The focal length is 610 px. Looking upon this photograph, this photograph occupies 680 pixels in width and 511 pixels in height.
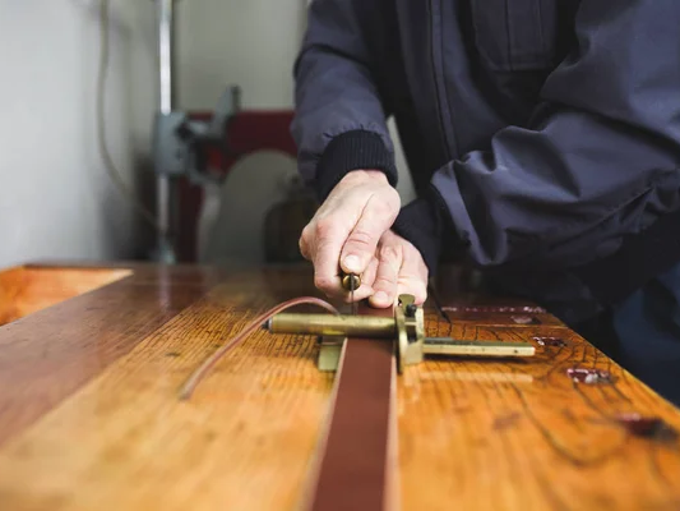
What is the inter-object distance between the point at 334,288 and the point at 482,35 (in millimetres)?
386

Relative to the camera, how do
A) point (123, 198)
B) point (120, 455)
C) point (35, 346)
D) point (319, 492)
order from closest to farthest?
point (319, 492), point (120, 455), point (35, 346), point (123, 198)

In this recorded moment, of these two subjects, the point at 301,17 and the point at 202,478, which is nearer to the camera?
the point at 202,478

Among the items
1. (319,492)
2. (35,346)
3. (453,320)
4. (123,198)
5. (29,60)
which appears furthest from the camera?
(123,198)

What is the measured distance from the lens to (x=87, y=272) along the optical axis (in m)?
0.99

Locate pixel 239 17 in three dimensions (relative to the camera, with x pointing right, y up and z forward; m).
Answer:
(-0.29, 0.68, 1.73)

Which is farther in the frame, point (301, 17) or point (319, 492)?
point (301, 17)

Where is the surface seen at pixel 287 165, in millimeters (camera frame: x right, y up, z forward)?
(-117, 202, 1367)

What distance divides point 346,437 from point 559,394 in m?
0.19

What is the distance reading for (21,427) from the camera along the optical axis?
15.5 inches

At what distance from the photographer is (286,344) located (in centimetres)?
59

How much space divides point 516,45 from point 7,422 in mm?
665

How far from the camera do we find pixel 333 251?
0.62 m

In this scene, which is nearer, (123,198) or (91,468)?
(91,468)

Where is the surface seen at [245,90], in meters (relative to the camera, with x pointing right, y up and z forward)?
(-0.27, 0.48, 1.76)

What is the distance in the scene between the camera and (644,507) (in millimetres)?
311

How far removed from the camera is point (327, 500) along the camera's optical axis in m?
0.30

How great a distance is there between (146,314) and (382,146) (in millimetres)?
360

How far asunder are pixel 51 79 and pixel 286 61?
734 mm

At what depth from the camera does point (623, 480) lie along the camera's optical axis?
0.33m

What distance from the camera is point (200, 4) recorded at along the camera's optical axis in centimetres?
173

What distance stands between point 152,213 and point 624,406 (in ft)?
4.61

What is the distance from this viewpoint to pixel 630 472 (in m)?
0.34
